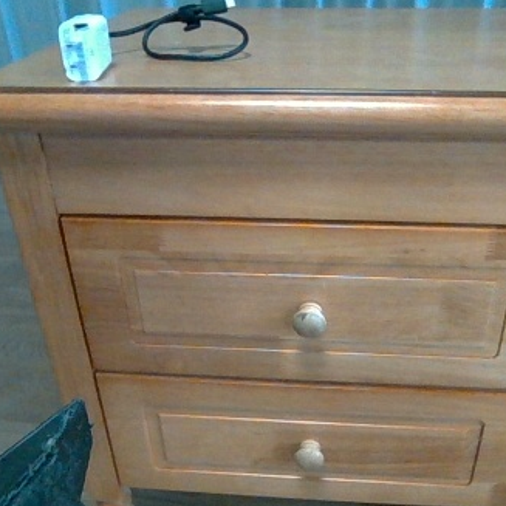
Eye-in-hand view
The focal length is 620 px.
(1) Suppose the charger at (84, 48) gets nudged to the right in the picture; would it end up more centred?
Solution: yes
(2) Of the gripper's right or left sides in the wrist camera view, which one lacks the charger at (84, 48)?
Solution: right
